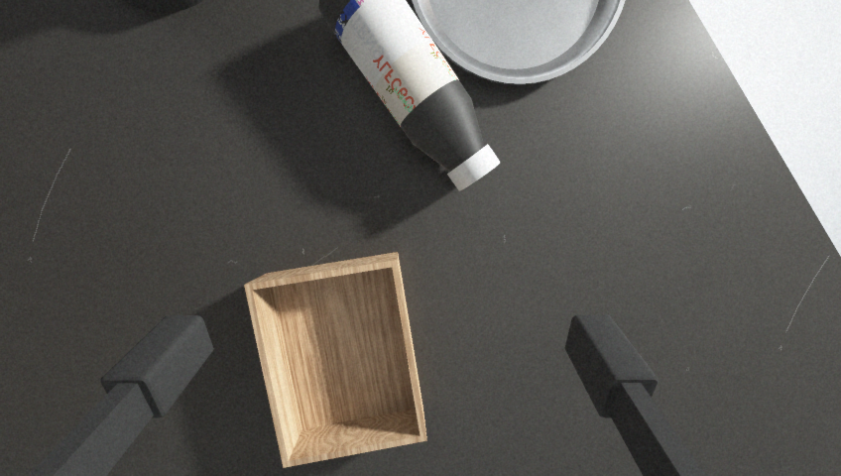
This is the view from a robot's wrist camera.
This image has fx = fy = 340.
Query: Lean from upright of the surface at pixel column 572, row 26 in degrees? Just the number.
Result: 90
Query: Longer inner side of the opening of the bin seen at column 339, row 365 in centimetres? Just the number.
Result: 10.8
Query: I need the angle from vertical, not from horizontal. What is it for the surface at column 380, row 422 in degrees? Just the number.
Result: 0
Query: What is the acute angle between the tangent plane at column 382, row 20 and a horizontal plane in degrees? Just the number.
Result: 1
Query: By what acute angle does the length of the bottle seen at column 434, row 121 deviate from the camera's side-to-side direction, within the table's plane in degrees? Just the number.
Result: 54
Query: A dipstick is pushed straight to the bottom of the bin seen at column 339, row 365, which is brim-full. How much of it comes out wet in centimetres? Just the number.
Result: 3.0
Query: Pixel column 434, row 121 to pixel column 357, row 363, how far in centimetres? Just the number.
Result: 16.6
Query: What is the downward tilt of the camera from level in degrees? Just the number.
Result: 83
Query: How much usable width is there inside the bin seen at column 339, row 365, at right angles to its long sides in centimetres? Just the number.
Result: 8.2
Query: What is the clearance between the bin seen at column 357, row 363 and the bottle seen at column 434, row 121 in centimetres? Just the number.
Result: 5.6
